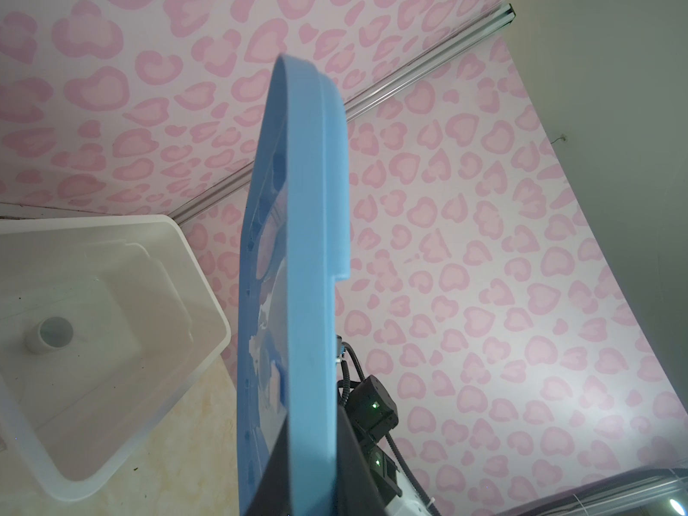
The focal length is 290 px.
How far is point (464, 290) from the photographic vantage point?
752mm

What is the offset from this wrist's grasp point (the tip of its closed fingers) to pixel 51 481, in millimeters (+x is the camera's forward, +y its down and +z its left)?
(103, 109, 212)

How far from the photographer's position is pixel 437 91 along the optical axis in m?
0.72

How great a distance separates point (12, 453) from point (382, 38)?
718 millimetres

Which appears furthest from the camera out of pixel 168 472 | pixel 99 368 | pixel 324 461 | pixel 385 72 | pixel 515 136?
pixel 515 136

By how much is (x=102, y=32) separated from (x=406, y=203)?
62.8 cm

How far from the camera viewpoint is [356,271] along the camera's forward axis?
76.5cm

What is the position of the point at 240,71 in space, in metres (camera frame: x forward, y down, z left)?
(0.438, -0.274, 0.164)

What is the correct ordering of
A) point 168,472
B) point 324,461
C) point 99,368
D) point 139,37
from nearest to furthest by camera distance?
1. point 324,461
2. point 139,37
3. point 99,368
4. point 168,472

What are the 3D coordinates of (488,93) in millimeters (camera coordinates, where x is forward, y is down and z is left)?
(718, -360, -334)

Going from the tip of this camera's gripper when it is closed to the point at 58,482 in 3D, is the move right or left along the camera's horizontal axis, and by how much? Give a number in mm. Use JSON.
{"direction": "left", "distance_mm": 210}

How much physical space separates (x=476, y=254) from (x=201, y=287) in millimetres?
632

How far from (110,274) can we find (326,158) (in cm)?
57.9

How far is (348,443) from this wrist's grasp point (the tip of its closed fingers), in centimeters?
2.3

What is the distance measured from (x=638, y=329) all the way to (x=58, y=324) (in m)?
1.12

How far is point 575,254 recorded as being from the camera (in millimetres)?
736

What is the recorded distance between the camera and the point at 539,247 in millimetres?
740

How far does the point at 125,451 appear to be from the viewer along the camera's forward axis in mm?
256

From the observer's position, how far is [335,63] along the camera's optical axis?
55.1 cm

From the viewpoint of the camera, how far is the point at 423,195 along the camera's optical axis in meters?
0.74

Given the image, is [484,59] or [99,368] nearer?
[99,368]

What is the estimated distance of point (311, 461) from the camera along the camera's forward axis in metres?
0.06

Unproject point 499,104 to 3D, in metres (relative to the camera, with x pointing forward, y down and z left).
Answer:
(0.720, -0.336, -0.358)

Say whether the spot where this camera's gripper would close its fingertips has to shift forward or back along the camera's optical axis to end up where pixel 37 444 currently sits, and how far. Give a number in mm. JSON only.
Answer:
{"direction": "forward", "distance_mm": 102}

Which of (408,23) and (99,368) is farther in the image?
(408,23)

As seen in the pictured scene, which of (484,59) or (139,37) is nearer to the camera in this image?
(139,37)

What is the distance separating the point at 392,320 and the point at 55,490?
663mm
